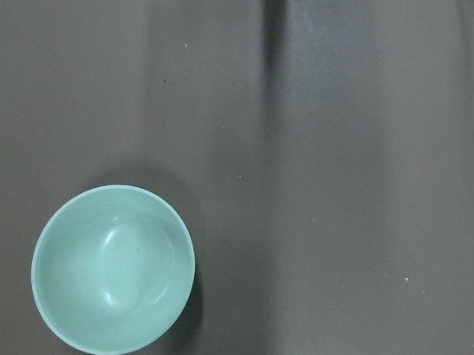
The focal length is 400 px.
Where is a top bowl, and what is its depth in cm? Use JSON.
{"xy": [113, 269], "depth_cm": 37.4}
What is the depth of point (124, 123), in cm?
40.4
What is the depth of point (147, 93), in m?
0.409
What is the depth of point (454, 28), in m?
0.413
